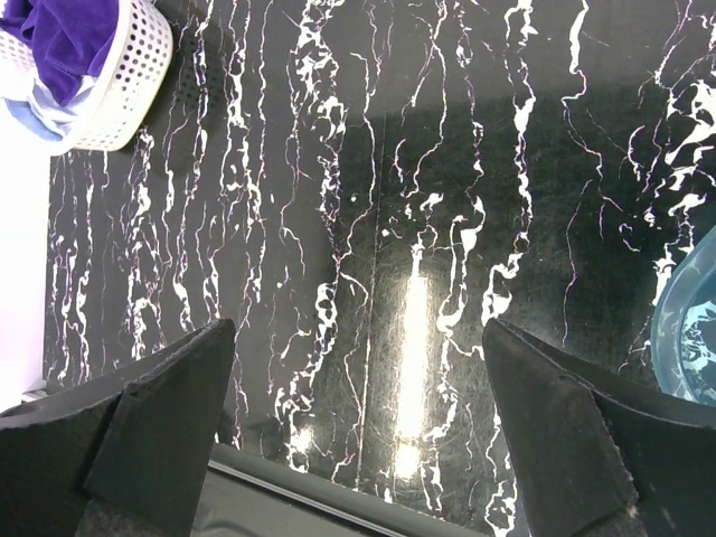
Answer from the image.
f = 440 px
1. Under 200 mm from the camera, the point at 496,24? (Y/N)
N
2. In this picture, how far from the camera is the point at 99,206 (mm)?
Around 631 mm
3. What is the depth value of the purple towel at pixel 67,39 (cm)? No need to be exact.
Around 53 cm
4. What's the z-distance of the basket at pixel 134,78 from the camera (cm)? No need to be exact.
Around 52 cm
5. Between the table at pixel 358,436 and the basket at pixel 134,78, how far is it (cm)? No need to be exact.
Around 48 cm
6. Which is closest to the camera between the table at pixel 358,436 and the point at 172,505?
The point at 172,505
